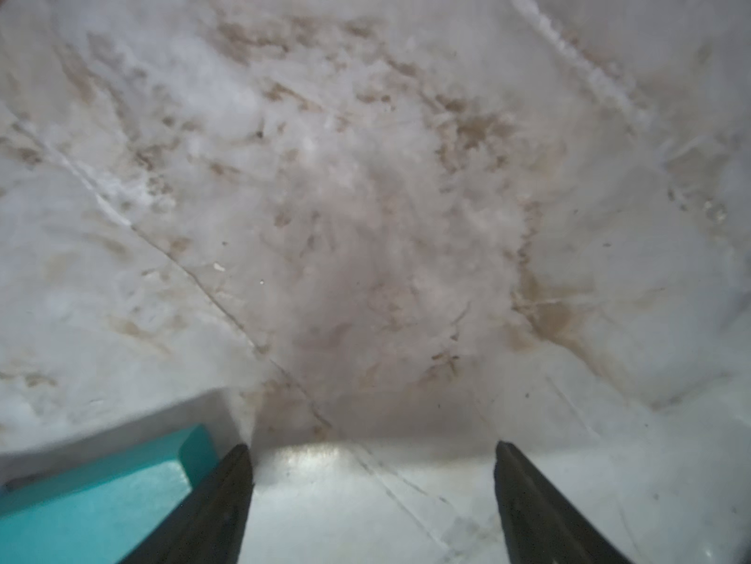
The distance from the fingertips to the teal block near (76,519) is 8 cm.
